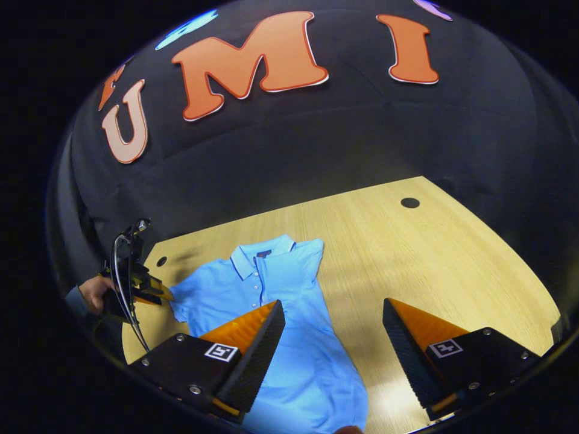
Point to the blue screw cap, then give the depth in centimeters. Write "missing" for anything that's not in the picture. missing
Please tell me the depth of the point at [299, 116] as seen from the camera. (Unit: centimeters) 39.1 centimetres
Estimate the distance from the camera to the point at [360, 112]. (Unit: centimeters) 37.7 centimetres
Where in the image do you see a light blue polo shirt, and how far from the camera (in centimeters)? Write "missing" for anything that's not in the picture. [297, 337], 24.4 centimetres
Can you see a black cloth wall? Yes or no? yes
